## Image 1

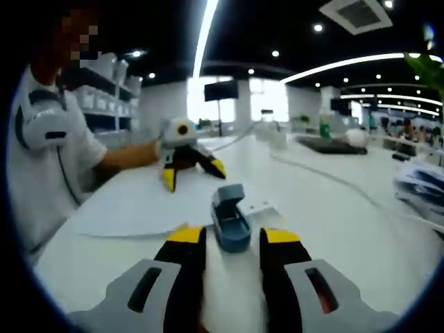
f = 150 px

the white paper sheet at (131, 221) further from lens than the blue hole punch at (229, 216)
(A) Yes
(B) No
A
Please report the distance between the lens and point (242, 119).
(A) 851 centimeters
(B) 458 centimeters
B
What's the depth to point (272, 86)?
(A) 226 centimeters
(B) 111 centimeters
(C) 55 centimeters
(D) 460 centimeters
D
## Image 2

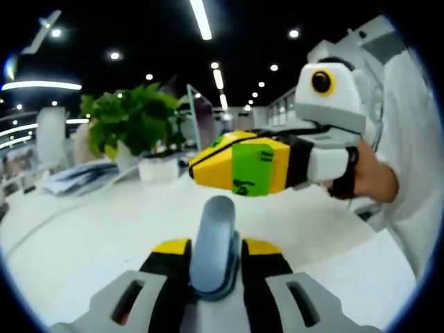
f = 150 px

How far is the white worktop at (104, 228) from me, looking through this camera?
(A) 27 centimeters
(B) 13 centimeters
B
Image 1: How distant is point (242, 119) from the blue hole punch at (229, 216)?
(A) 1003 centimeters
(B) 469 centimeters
B
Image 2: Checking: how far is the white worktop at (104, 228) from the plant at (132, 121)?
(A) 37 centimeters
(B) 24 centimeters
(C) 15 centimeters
B
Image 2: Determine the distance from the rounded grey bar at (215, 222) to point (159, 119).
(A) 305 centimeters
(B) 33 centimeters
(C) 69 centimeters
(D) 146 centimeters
B
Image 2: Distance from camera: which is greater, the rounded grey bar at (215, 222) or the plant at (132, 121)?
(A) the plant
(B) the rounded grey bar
A
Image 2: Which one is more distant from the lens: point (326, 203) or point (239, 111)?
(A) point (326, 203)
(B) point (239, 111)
B
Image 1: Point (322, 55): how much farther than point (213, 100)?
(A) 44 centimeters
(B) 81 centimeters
A
